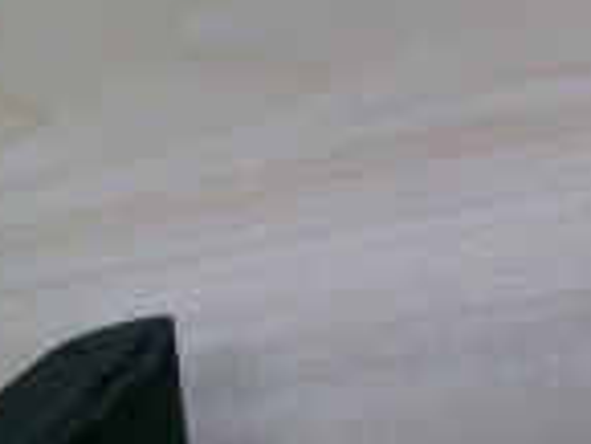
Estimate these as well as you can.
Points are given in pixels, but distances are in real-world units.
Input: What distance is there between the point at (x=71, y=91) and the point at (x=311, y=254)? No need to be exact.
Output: 5 centimeters.
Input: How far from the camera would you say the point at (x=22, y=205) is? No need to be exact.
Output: 14 centimeters.
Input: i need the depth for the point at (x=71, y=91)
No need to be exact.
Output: 15 centimeters.
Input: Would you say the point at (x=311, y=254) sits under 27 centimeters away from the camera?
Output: Yep.
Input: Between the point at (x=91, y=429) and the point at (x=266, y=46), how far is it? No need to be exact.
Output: 8 centimeters.
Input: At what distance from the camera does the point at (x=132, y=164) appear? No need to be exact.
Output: 14 centimeters.
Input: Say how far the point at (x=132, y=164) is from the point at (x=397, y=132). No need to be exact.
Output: 4 centimeters.
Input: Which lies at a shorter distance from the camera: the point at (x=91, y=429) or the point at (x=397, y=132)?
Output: The point at (x=91, y=429).
